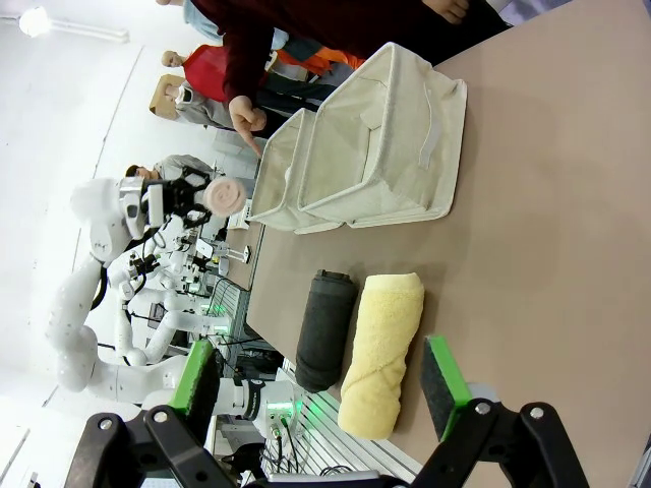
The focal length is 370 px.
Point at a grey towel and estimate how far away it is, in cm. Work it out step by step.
Position in the image: (323, 330)
Edges: (312, 393), (337, 272)
Span in the image = √((337 - 312)² + (393 - 272)²) = 124 px
True span ≈ 21.3 cm
Depth = focal length × true span / span in the image = 370 × 21.3 / 124 = 63.6 cm
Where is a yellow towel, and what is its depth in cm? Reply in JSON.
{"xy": [380, 351], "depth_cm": 44.0}
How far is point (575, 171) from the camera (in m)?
0.312
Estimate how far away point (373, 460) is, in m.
0.697
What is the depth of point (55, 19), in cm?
315.5
